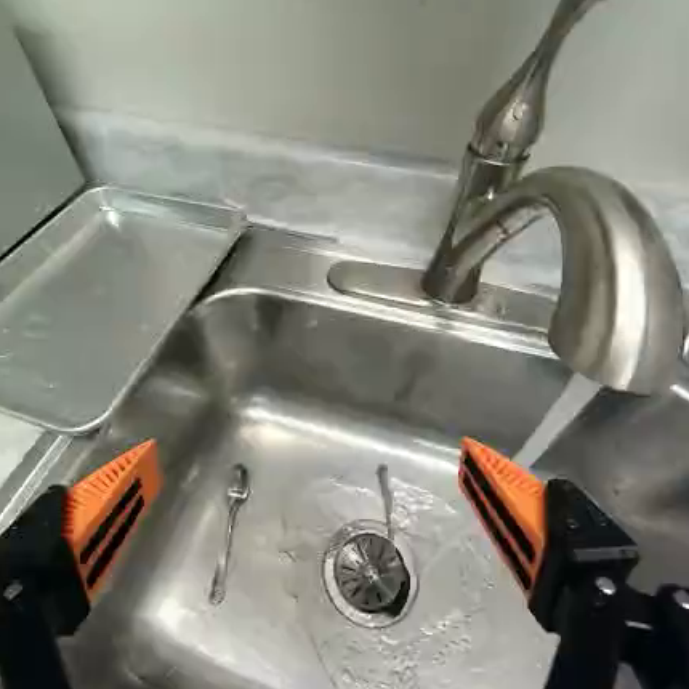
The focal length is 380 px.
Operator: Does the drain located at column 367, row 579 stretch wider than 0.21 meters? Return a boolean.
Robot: false
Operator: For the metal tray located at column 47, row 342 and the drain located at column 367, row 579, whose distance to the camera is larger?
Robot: drain
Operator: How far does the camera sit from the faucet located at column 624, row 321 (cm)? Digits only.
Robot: 15.1
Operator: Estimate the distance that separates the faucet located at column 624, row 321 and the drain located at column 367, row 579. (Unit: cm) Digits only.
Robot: 40.6
